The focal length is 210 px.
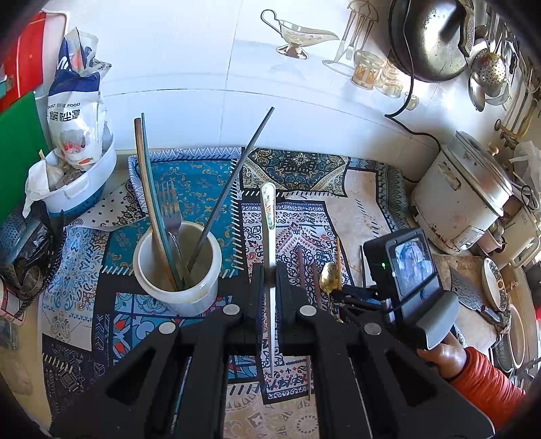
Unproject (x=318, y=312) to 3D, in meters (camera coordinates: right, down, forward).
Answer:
(0.020, 0.039, 0.078)

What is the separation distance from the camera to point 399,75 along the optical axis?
0.287 m

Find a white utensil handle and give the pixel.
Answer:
(269, 216)

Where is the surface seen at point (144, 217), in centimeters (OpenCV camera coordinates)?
(-21.7, 0.0, 30.8)

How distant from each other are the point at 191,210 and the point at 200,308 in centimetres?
17.9

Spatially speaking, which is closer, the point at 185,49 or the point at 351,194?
the point at 185,49

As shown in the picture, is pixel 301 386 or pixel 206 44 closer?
pixel 301 386

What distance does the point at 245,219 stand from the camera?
1.164 feet

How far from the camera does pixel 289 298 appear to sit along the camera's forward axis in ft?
0.288

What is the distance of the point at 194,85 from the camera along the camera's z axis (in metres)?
0.285

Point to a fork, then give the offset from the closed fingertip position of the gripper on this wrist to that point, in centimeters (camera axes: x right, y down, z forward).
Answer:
(171,209), offset (-10.5, -4.3, 7.0)

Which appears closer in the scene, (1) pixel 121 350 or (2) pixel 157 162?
(1) pixel 121 350

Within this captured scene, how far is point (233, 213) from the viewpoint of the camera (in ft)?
1.173

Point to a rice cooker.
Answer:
[463, 199]

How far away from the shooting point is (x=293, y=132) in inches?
15.32

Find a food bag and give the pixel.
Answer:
[75,124]

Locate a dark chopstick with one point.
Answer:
(226, 189)

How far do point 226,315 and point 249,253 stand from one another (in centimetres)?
23.9

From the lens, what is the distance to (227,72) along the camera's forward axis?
280 millimetres

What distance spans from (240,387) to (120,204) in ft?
1.137

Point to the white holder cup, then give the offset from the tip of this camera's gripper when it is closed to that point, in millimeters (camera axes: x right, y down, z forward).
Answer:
(178, 266), offset (-105, 20, 83)

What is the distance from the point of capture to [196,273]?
225 mm

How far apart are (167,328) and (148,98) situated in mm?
381
